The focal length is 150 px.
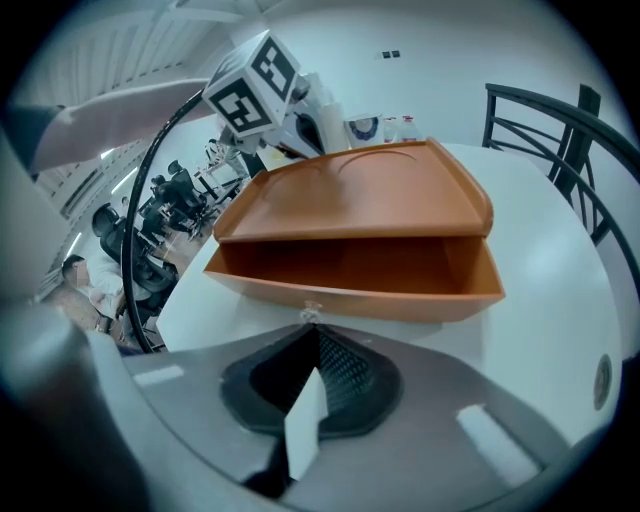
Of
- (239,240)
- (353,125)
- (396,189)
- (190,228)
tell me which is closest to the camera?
(396,189)

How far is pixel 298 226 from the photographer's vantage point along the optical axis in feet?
0.38

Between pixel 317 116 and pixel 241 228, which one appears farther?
pixel 317 116

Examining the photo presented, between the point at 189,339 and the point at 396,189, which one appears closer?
the point at 396,189

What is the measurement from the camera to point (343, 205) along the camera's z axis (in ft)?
0.37

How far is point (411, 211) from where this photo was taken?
89 millimetres

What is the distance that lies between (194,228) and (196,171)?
1559 millimetres

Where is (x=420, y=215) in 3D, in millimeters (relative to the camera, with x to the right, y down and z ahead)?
(65, -23, 84)

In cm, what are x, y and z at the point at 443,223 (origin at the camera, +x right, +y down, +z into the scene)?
(7.5, -1.7, 7.5)

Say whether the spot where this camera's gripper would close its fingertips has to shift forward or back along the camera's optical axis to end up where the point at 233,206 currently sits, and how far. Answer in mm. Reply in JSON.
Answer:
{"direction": "forward", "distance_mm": 64}

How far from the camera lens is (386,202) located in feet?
0.33

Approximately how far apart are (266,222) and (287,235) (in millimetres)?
38

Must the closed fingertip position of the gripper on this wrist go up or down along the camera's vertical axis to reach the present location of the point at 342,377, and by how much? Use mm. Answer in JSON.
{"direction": "down", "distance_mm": 21}

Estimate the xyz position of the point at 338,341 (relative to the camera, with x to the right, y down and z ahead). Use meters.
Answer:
(0.011, 0.052, 0.078)

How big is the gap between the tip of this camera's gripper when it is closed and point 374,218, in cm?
8.7

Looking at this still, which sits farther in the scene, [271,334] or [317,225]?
[317,225]

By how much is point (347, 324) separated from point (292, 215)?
0.12 meters

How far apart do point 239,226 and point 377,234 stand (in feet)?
0.46

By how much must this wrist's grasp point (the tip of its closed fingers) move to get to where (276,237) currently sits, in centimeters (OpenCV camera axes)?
(-2.8, -6.4, 1.2)

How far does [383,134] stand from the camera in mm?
242

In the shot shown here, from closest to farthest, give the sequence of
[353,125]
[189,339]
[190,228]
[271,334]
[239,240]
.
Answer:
[271,334], [239,240], [189,339], [353,125], [190,228]

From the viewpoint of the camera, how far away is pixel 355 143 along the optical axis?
25.6 cm

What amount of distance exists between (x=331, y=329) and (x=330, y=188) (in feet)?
0.39

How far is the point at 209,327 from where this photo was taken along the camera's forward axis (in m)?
0.17

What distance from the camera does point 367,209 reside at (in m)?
0.10

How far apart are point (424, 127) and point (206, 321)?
254.9 cm

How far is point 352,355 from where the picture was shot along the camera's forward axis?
66 millimetres
